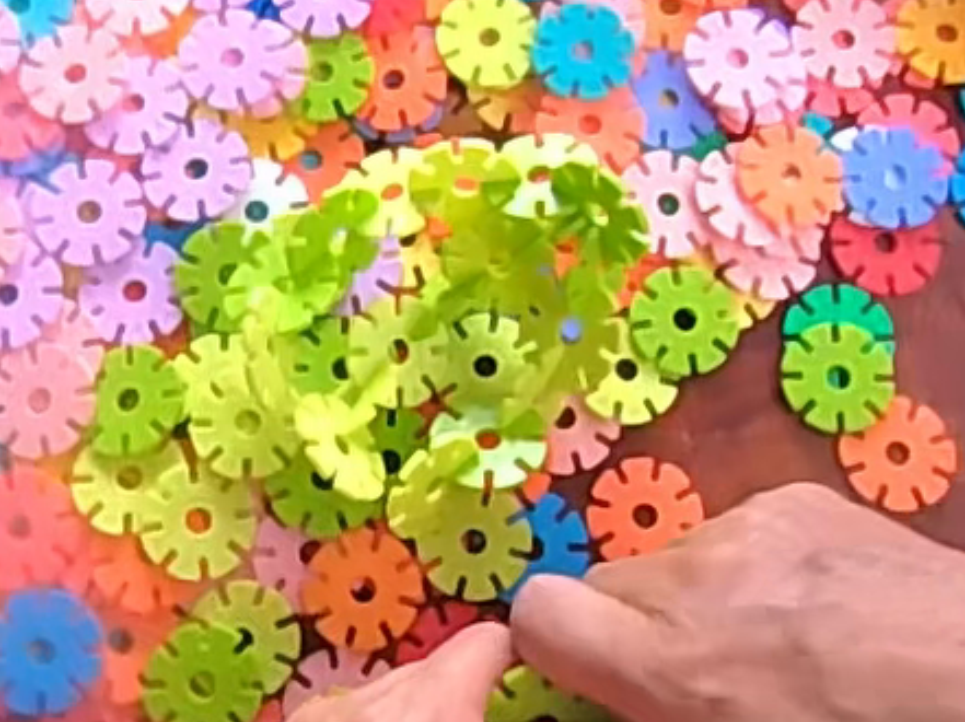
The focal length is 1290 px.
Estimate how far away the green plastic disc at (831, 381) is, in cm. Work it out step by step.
Edges: (780, 381), (895, 381)
Physical size ~ 3.3 cm
Size in pixels = 895 - 780 = 115 px
Depth = focal length * physical size / size in pixels = 1290 * 3.3 / 115 = 37.0 cm
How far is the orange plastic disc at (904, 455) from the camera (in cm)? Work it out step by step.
Edges: (858, 496), (947, 424)
Physical size ~ 3.3 cm
Size in pixels = sqrt((947 - 858)**2 + (496 - 424)**2) = 114 px
Depth = focal length * physical size / size in pixels = 1290 * 3.3 / 114 = 37.3 cm
